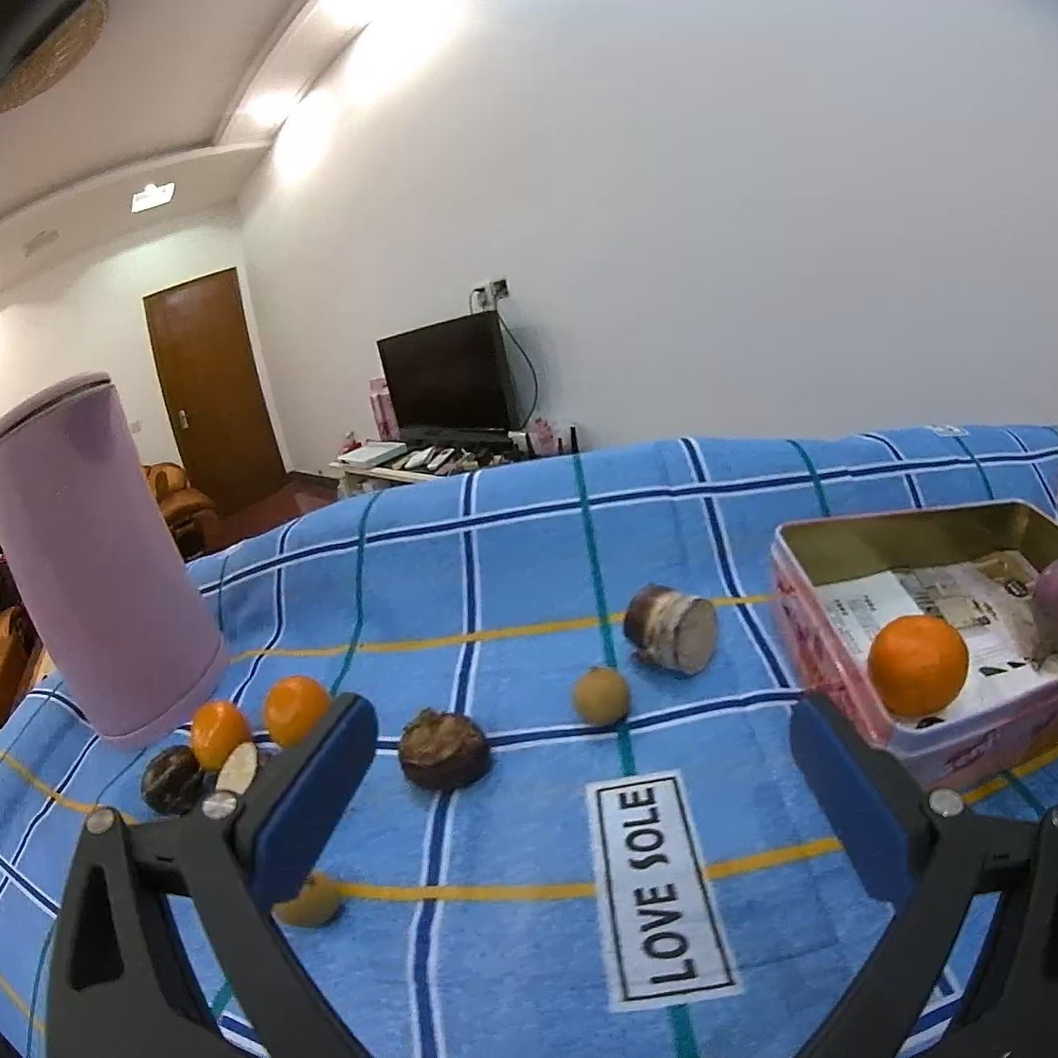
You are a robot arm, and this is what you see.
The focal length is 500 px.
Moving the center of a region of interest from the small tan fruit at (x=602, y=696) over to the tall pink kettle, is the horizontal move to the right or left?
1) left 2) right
1
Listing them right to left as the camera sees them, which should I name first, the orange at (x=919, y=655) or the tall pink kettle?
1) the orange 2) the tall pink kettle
1
